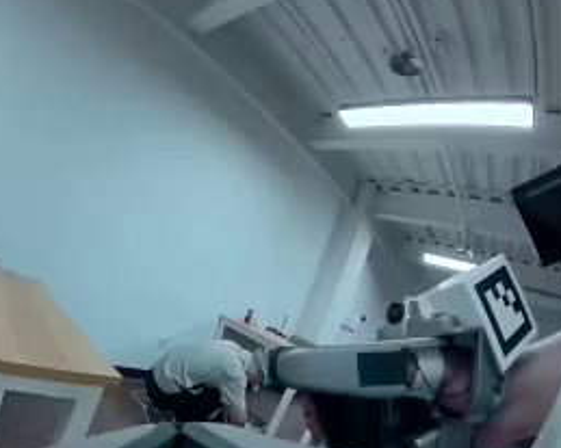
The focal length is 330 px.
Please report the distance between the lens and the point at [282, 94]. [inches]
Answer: 115.7
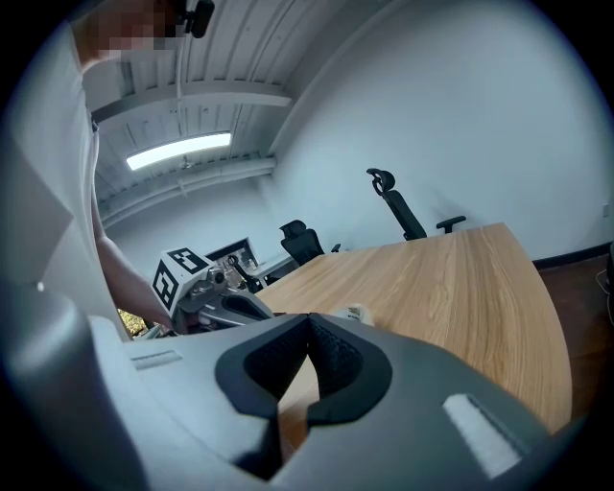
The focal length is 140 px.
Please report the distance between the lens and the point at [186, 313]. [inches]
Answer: 5.3
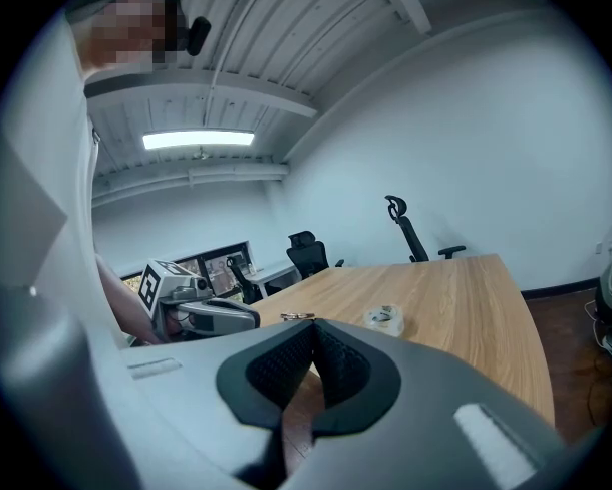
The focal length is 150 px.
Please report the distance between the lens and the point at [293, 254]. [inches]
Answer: 71.0
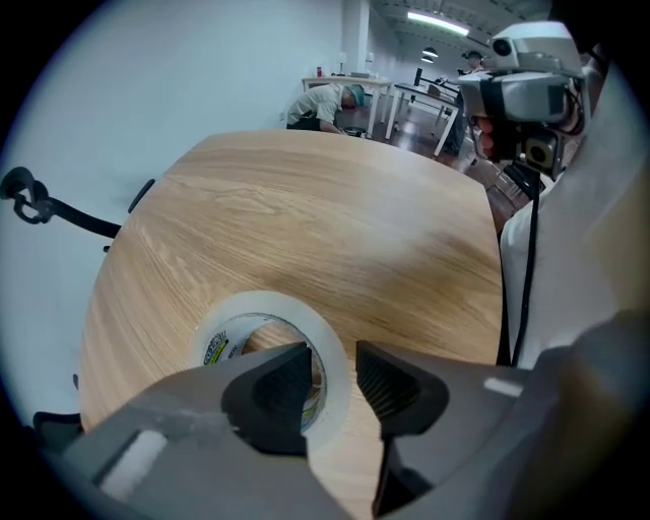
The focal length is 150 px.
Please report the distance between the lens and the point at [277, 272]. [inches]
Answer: 5.8
